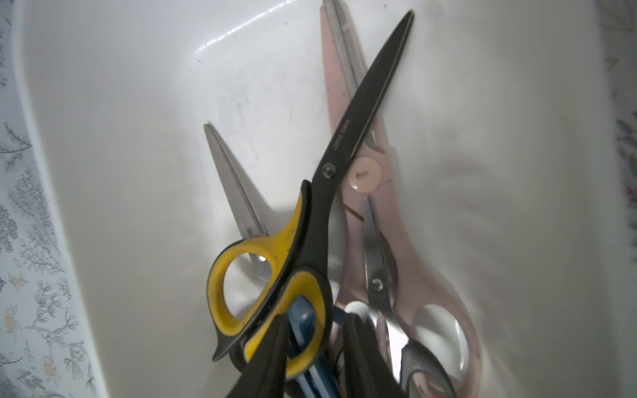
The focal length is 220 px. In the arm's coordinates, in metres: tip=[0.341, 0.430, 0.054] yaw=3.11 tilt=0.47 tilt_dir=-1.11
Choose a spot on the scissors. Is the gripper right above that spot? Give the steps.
Scissors: pixel (295, 250)
Where the gripper would land: (319, 319)
Offset right in the image ≈ -0.013 m
Offset up in the image ≈ 0.028 m
Image right, in the arm's axes = (cos(yaw), sin(yaw)) = (cos(3.11), sin(3.11)) = (-1.000, 0.032)
Image up, in the arm's axes = (-sin(yaw), cos(yaw)) = (-0.032, -1.000)
Move = offset right × image right + offset up × image up = -0.013 × (-1.000, 0.032) + 0.028 × (-0.032, -1.000) = (0.012, -0.028) m
New position = tip + move = (0.341, 0.430) + (0.012, -0.028) = (0.353, 0.402) m
Length of the move = √(0.012² + (-0.028)²) = 0.030 m
Lined up (within 0.02 m)? 0.030 ≥ 0.02, so no
